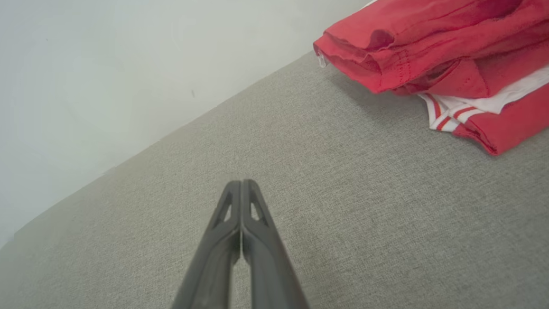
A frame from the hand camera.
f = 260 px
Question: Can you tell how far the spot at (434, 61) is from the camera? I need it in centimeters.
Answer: The camera is 18 cm from the spot at (434, 61).

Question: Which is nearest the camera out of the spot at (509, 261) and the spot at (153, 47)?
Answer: Going with the spot at (509, 261).

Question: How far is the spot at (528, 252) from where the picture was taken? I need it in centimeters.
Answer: The spot at (528, 252) sits about 13 cm away.

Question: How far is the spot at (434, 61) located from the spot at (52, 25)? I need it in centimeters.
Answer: It comes to 67 cm.

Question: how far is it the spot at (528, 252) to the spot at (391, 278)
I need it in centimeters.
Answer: About 7 cm apart.

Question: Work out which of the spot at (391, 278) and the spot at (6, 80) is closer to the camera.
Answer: The spot at (391, 278) is closer to the camera.

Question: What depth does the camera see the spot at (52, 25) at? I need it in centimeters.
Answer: Approximately 50 cm.

